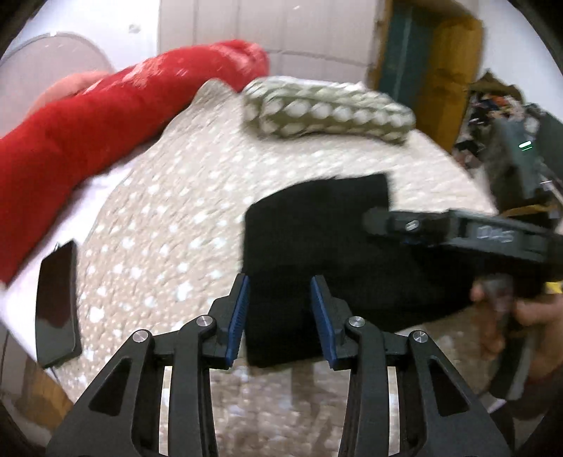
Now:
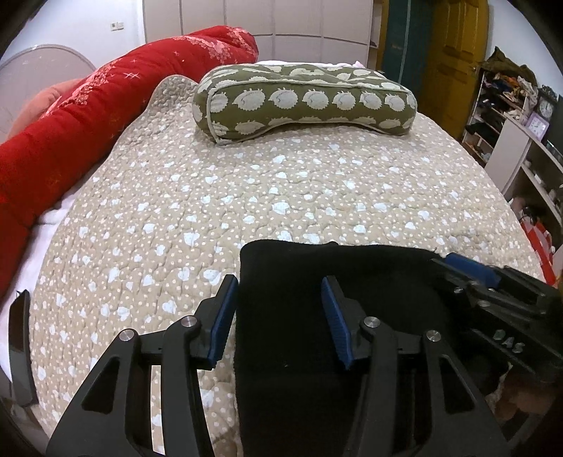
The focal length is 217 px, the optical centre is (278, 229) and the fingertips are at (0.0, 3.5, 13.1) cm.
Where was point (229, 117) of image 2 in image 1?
[279, 120]
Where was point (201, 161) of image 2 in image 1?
[256, 150]
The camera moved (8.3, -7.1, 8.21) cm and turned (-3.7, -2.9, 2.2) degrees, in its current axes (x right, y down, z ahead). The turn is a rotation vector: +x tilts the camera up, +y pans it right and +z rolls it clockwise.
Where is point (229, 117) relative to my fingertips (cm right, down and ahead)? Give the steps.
In image 1: (279, 120)
Lens distortion: too large to triangulate
Depth ~ 27.9 cm
Right of the camera ~ -7.1 cm
Down from the camera ~ -16.2 cm
From the fingertips = (right, down, depth) - fingertips = (-7.1, -16.2, 27.9) - (0.0, 3.5, 13.1) = (-7.1, -19.7, 14.8) cm
Between the fingers? no
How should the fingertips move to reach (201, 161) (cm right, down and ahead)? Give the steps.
In image 1: (256, 150)
Lens distortion: too large to triangulate
Depth ~ 29.0 cm
Right of the camera ~ -11.2 cm
Down from the camera ~ -9.9 cm
From the fingertips = (right, down, depth) - fingertips = (-11.2, -9.9, 29.0) - (0.0, 3.5, 13.1) = (-11.2, -13.4, 15.9) cm
Between the fingers? no
